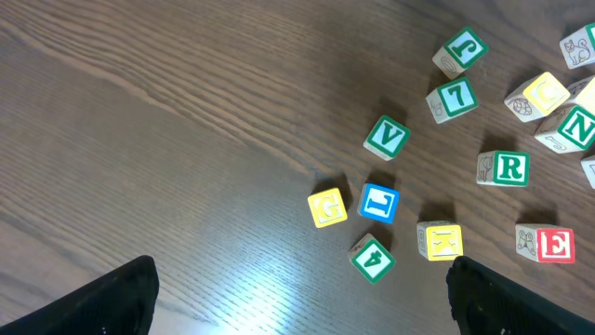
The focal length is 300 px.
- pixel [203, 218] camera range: 316 mm.
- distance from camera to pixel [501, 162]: 263 mm.
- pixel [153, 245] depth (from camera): 320 mm.
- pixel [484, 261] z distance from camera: 289 mm.
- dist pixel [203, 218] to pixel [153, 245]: 62 mm.
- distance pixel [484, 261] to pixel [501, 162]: 98 mm.
